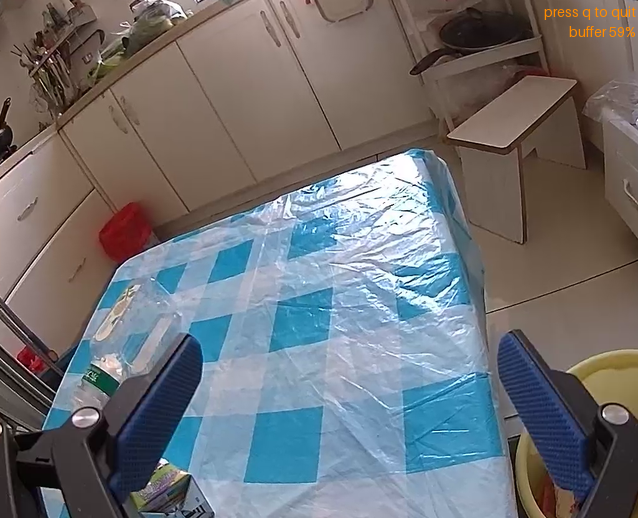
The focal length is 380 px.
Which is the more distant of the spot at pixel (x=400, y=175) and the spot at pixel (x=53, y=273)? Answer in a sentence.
As for the spot at pixel (x=400, y=175) and the spot at pixel (x=53, y=273), the farther away is the spot at pixel (x=53, y=273).

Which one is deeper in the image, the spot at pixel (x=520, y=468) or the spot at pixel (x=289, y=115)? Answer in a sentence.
Comparing the spot at pixel (x=289, y=115) with the spot at pixel (x=520, y=468), the object at greater depth is the spot at pixel (x=289, y=115).

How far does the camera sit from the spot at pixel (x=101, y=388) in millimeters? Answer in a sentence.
From the viewpoint of this photo, the spot at pixel (x=101, y=388) is 316 mm away.

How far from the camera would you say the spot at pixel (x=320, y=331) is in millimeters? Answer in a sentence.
The z-distance from the camera to the spot at pixel (x=320, y=331) is 300 mm.

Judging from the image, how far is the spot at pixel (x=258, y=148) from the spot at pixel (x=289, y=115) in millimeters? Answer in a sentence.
The distance separating the spot at pixel (x=258, y=148) and the spot at pixel (x=289, y=115) is roughly 190 mm.

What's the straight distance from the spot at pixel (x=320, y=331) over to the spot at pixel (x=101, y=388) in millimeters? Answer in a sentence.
The straight-line distance between the spot at pixel (x=320, y=331) and the spot at pixel (x=101, y=388) is 227 mm.

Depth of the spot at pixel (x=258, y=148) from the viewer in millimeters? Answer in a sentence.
From the viewpoint of this photo, the spot at pixel (x=258, y=148) is 1422 mm away.

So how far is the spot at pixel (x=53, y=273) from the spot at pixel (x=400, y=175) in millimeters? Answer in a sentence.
From the spot at pixel (x=53, y=273) to the spot at pixel (x=400, y=175) it is 1445 mm.

